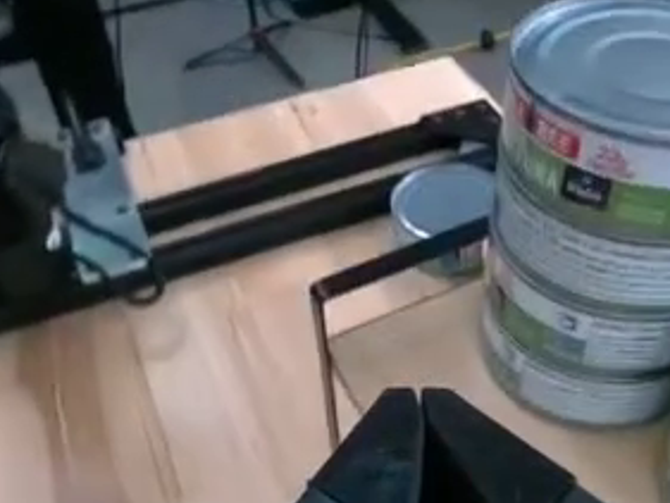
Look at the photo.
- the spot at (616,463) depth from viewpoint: 27 cm.
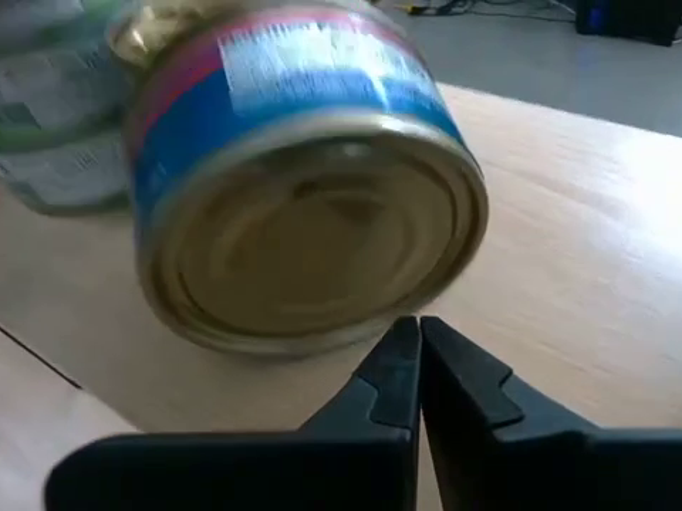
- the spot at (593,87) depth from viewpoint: 197 cm.
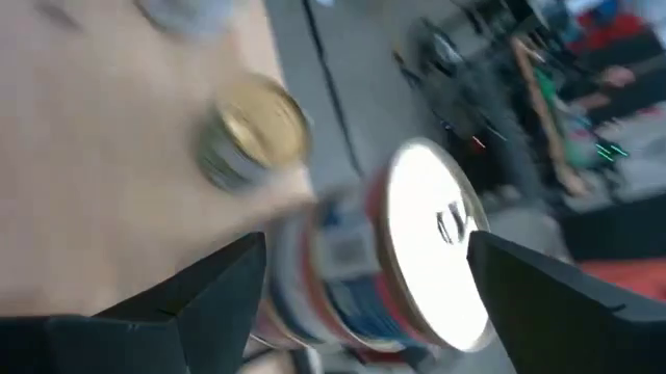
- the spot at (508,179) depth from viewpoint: 247 cm.
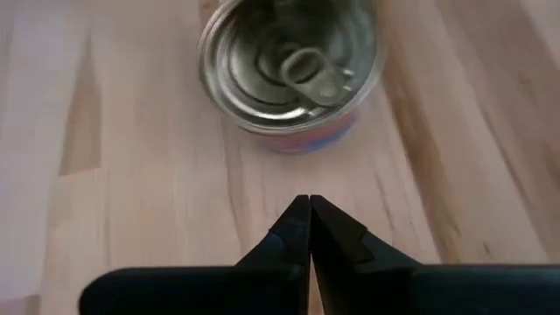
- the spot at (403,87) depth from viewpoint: 16 cm.
